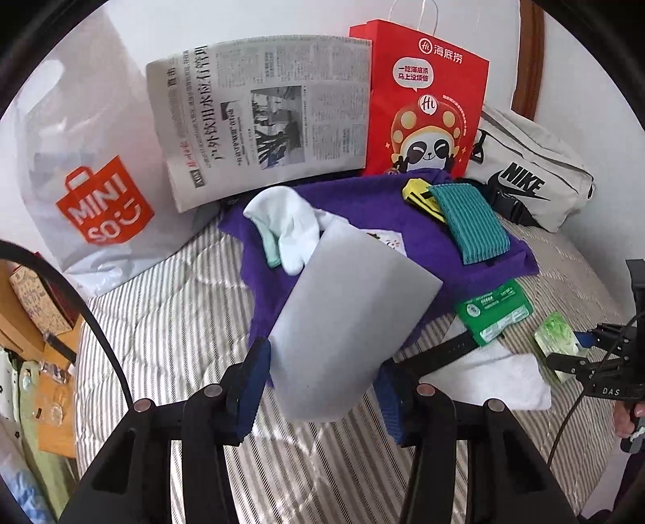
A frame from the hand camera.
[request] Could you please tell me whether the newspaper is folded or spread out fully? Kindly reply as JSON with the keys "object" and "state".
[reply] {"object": "newspaper", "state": "folded"}
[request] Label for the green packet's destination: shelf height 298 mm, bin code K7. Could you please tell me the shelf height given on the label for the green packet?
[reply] 298 mm
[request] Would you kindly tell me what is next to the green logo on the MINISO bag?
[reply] The logo on the MINISO bag is actually red-orange, not green, and the newspaper is next to that bag.
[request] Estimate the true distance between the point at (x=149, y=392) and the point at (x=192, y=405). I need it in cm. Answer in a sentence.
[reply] I get 16.4 centimetres.
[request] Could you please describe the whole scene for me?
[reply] A striped bed or mattress holds a pile of cloths, a green packet and a smooth pale grey item, with black gripper jaws in the foreground. Behind the pile are shopping bags, a newspaper and a sports bag against a white wall. Some wooden furniture is partly visible on the left.
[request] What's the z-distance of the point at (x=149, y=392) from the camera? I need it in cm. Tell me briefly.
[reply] 16.8 centimetres, roughly.
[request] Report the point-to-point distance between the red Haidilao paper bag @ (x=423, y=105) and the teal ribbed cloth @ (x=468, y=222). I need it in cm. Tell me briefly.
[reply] Approximately 18.9 centimetres.
